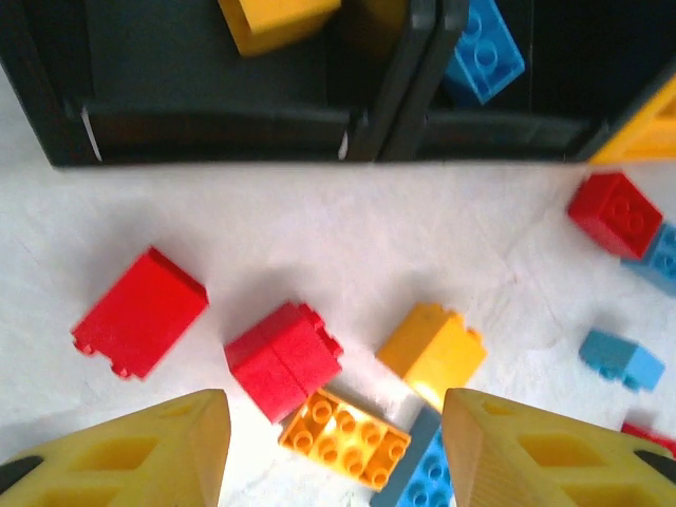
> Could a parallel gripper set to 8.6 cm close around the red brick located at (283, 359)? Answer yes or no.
Yes.
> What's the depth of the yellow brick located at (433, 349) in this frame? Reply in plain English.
Roughly 19.7 cm.
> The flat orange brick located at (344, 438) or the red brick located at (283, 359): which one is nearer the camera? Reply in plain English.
the red brick
